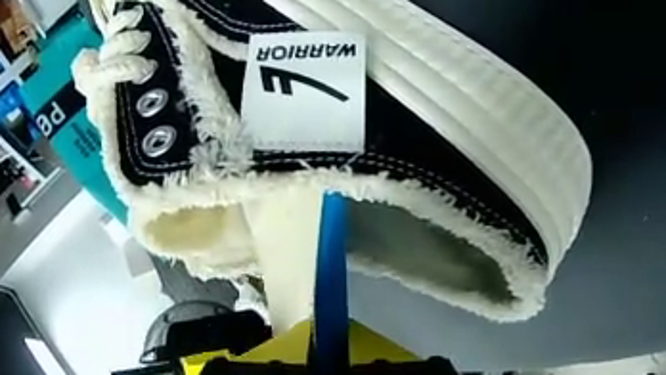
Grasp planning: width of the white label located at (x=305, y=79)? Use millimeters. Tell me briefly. For the white label located at (x=305, y=79), the width is 32 mm.
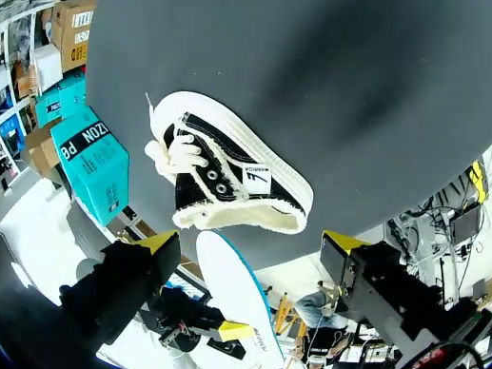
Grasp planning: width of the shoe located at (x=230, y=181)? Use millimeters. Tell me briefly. For the shoe located at (x=230, y=181), the width is 172 mm.
